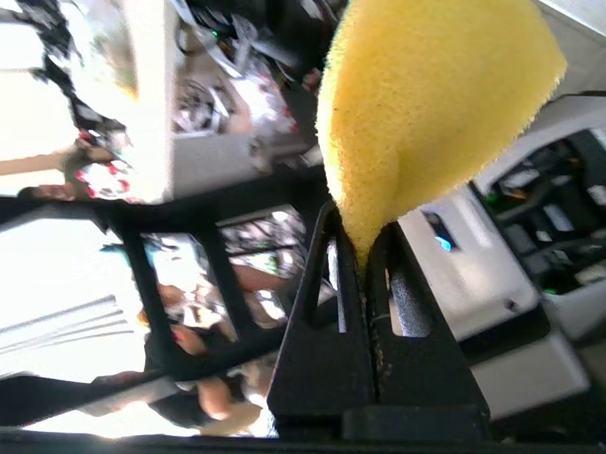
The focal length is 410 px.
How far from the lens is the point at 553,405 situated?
371mm

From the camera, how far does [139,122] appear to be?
4.942 ft

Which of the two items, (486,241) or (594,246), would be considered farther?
(594,246)

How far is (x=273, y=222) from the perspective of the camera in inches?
9.89

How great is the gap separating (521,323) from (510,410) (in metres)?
0.09

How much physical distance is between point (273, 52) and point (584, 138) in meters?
0.72

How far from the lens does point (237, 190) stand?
227mm

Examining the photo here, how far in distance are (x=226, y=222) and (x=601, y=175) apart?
89.8 centimetres

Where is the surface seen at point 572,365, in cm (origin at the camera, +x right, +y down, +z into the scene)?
(24.9, 12.8, 36.5)

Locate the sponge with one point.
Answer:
(423, 94)

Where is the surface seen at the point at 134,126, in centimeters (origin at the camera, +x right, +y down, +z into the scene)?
(-64.1, -38.3, 156.5)

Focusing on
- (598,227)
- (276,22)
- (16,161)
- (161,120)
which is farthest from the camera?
(16,161)

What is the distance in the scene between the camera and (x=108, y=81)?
1415 millimetres

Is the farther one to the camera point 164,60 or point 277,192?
point 164,60

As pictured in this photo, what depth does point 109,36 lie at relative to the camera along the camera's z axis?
55.00 inches

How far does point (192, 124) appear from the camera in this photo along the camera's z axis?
9.971ft

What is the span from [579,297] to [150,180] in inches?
55.46

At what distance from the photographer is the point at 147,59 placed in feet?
4.23
